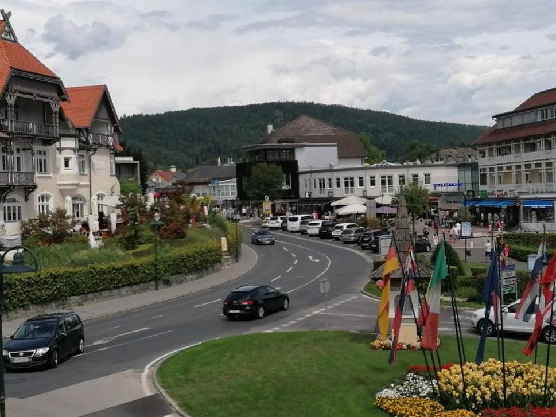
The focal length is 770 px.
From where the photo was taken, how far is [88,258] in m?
41.1

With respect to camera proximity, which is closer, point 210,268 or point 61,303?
point 61,303

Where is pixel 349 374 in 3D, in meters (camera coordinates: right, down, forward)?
(1.92, 4.42, 20.55)

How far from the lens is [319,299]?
38.2 metres

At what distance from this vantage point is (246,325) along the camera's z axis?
3110cm

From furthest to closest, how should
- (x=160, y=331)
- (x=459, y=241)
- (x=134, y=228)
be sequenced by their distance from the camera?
(x=459, y=241) > (x=134, y=228) > (x=160, y=331)

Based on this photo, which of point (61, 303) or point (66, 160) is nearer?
point (61, 303)

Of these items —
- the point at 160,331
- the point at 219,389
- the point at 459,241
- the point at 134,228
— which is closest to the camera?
the point at 219,389

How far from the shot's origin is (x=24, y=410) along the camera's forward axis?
1933cm

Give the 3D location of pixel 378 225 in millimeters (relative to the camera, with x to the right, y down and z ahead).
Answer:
(9362, 1587, 70744)

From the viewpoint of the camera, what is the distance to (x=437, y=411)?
55.2 ft

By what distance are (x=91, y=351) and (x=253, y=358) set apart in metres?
7.15

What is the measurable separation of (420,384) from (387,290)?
2660 millimetres

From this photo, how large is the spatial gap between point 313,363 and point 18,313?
17.9 metres

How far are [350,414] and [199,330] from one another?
545 inches

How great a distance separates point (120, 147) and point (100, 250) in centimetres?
3173

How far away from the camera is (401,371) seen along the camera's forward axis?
68.3 ft

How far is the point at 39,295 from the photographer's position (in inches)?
1399

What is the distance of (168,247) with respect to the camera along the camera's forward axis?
48.6 meters

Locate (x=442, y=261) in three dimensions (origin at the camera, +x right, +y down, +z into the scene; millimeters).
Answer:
(3462, 1108, 16019)

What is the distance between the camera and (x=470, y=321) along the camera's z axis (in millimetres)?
31206

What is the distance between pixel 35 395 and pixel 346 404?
27.6 feet

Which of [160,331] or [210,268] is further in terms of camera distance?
[210,268]
